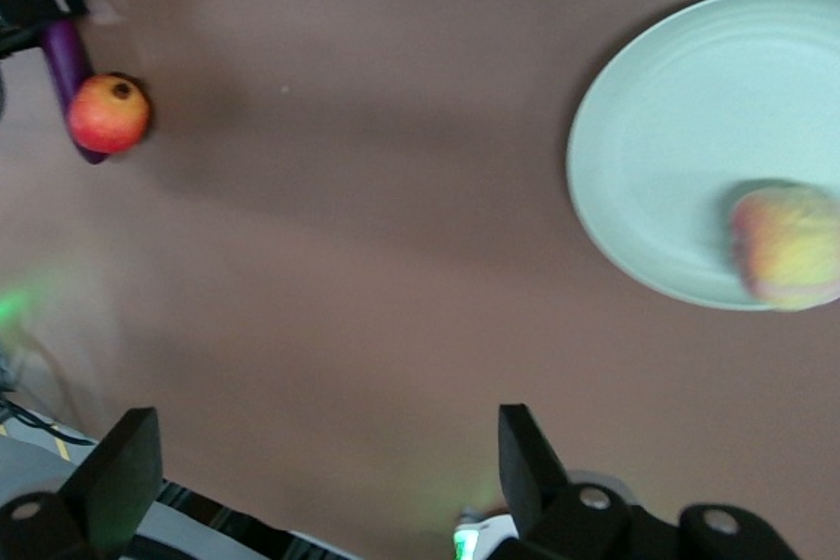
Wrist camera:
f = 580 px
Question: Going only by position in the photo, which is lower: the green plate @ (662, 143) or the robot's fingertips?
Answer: The robot's fingertips.

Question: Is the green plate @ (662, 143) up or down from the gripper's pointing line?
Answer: Up.

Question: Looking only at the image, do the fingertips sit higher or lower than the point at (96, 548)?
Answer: Higher.

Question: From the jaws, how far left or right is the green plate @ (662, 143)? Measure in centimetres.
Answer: 22.5 cm right.

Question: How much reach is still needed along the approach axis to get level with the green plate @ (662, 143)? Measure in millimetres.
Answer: 255 mm.

